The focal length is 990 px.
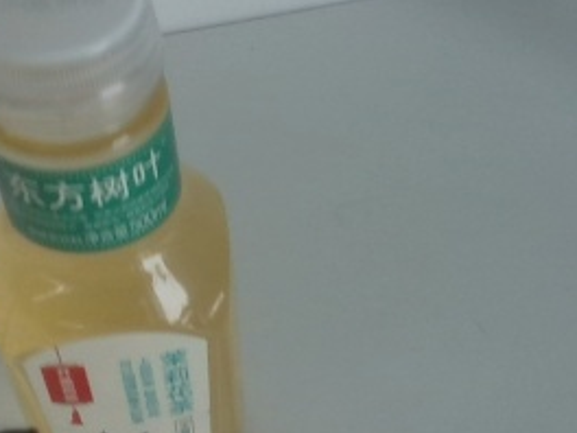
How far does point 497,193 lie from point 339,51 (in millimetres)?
120

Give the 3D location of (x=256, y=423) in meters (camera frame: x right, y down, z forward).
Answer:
(-0.011, 0.075, 0.357)

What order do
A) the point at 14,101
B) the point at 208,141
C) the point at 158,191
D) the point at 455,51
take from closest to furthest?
the point at 14,101
the point at 158,191
the point at 208,141
the point at 455,51

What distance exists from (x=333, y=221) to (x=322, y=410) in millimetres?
92

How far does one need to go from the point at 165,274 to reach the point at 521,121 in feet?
0.917

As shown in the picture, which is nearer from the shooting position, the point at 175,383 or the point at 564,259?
the point at 175,383

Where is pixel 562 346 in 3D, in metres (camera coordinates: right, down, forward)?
(0.105, 0.050, 0.375)

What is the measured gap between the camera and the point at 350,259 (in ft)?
1.338

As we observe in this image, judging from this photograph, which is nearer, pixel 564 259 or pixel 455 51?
pixel 564 259

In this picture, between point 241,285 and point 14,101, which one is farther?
point 241,285

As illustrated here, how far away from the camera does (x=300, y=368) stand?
1.220 feet

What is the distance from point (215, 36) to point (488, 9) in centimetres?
14.4

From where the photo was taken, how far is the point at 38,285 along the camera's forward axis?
0.223m

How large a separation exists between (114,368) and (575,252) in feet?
0.779

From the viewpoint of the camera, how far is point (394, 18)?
51.7 centimetres

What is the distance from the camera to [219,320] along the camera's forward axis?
0.240 meters

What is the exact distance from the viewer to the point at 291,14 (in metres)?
0.519

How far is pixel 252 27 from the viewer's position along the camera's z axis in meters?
0.512

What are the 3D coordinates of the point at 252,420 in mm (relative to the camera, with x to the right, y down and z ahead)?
(-13, 74, 358)

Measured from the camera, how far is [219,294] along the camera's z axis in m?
0.239

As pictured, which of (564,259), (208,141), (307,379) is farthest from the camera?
(208,141)

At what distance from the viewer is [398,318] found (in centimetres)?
38.6

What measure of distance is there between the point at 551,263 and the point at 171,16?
23.6cm
